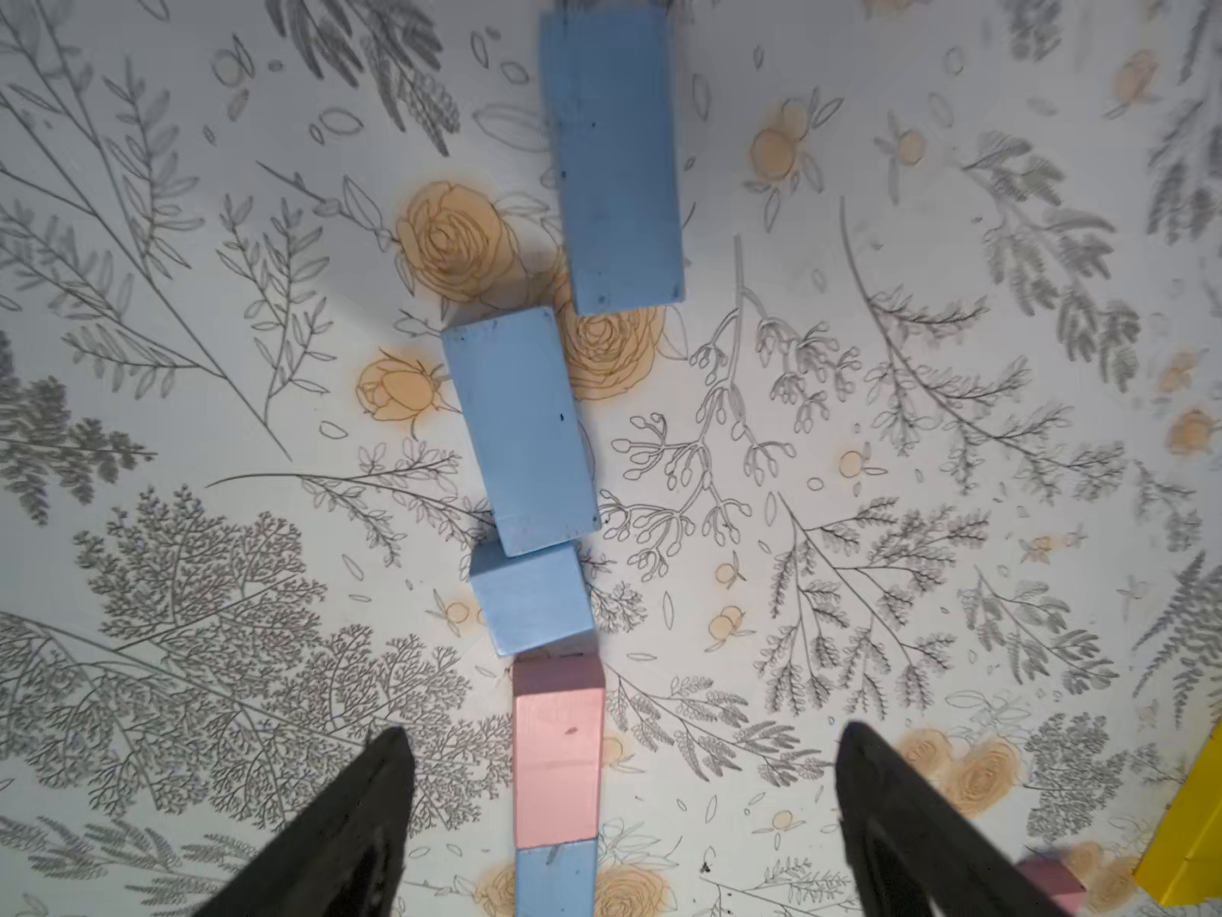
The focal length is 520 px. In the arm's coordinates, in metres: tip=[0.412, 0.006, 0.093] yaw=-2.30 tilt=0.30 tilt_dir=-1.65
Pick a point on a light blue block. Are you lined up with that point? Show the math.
Light blue block: at (531, 594)
Where the gripper would land: (569, 579)
Error right in the image ≈ -0.011 m
Error up in the image ≈ -0.003 m
Image right, in the arm's axes = (cos(yaw), sin(yaw)) = (cos(-2.30), sin(-2.30)) = (-0.666, -0.746)
Image up, in the arm's axes = (-sin(yaw), cos(yaw)) = (0.746, -0.666)
Move = error right * image right + error up * image up = -0.011 * (-0.666, -0.746) + (-0.003) * (0.746, -0.666) = (0.005, 0.010) m
Goal = tip + move = (0.412, 0.006) + (0.005, 0.010) = (0.417, 0.016) m
Length of the move = sqrt(0.005^2 + 0.010^2) = 0.011 m
Lined up (within 0.02 m)? 0.011 < 0.02, so yes
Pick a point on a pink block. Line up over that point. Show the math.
Pink block: at (557, 685)
Where the gripper would land: (569, 579)
Error right in the image ≈ -0.004 m
Error up in the image ≈ -0.036 m
Image right, in the arm's axes = (cos(yaw), sin(yaw)) = (cos(-2.30), sin(-2.30)) = (-0.666, -0.746)
Image up, in the arm's axes = (-sin(yaw), cos(yaw)) = (0.746, -0.666)
Move = error right * image right + error up * image up = -0.004 * (-0.666, -0.746) + (-0.036) * (0.746, -0.666) = (-0.024, 0.027) m
Goal = tip + move = (0.412, 0.006) + (-0.024, 0.027) = (0.388, 0.033) m
Length of the move = sqrt((-0.024)^2 + 0.027^2) = 0.036 m
Lined up to begin with (within 0.02 m)? 0.036 >= 0.02, so no
